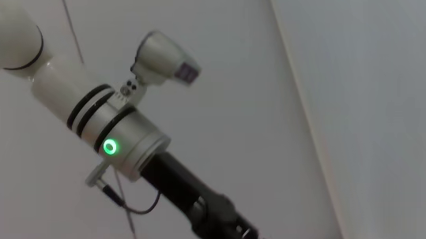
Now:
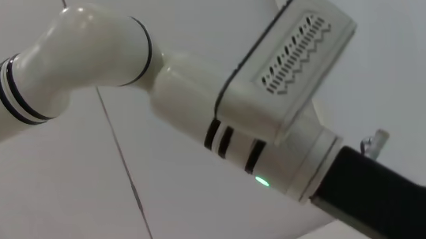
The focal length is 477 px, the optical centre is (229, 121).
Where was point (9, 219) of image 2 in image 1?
[1, 236]
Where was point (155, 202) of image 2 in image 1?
[148, 224]
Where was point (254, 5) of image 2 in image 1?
[256, 33]
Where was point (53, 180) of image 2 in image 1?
[47, 198]
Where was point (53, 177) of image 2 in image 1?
[47, 196]
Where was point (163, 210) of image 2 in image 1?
[155, 234]
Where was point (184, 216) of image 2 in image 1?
out of view
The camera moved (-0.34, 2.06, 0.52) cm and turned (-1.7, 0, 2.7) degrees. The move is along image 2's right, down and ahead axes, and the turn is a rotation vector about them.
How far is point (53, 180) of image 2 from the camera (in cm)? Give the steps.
Same point in image 1: (47, 198)
Lens distortion: small
With the camera's turn undone = (47, 198) rotated by (1.7, 0, -2.7) degrees = (51, 192)
Parallax in y = 192 - 180 = 12 px
Pixels from centre = 192 - 121 = 71 px
Depth = (focal length * move down - pixels from centre * move ahead) / parallax = (477 * 2.06 - 71 * 0.52) / 12 = (982.62 - 36.92) / 12 = 945.7 / 12 = 78.8 cm
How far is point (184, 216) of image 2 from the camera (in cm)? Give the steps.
Same point in image 1: out of view, so can't triangulate
Depth ~ 84.1 cm
